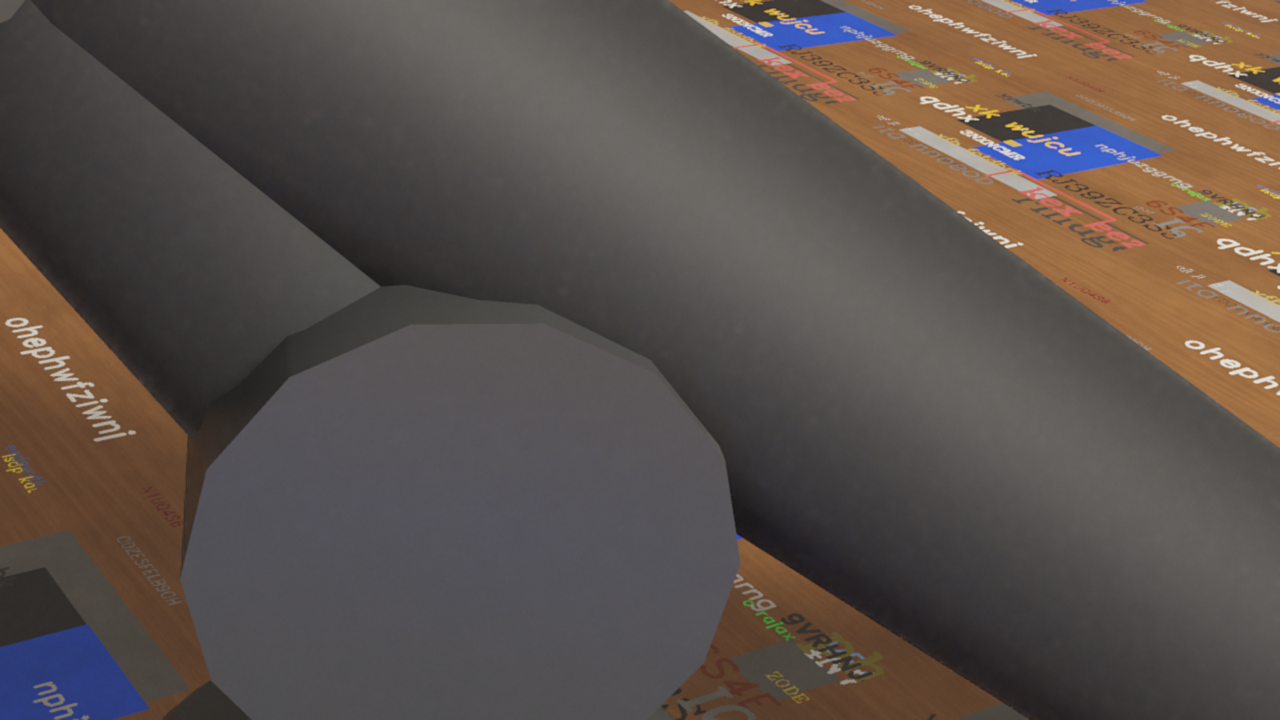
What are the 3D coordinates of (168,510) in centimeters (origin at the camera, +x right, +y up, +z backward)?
(-15.1, -4.8, -66.6)

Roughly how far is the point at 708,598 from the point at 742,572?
0.246m

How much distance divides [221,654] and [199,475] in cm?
3.6

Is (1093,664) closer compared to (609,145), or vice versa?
(609,145)

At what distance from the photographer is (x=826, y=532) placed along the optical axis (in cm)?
42.1

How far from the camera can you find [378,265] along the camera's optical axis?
391 mm

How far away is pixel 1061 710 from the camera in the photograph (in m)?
0.453

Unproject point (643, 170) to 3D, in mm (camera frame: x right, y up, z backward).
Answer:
(1, 35, -384)

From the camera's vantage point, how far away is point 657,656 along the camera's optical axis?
1.382ft

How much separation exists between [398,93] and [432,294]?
1.64 inches

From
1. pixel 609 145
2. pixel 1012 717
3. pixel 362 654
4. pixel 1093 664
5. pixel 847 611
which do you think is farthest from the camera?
pixel 847 611

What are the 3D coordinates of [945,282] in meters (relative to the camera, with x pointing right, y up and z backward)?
(0.061, 0.015, -0.413)

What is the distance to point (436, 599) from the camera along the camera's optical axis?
40.6 centimetres

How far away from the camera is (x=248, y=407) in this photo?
38.8cm

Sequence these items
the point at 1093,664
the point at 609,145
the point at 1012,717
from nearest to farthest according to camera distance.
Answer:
the point at 609,145
the point at 1093,664
the point at 1012,717

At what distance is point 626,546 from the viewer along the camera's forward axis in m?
0.408

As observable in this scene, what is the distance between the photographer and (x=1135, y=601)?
0.430 meters

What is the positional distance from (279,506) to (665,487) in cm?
7.4

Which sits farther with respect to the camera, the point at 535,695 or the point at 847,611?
the point at 847,611

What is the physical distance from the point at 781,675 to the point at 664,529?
216 mm

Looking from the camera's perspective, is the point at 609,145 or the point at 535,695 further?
the point at 535,695

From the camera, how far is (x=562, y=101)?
0.378 m

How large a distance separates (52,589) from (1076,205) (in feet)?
1.784
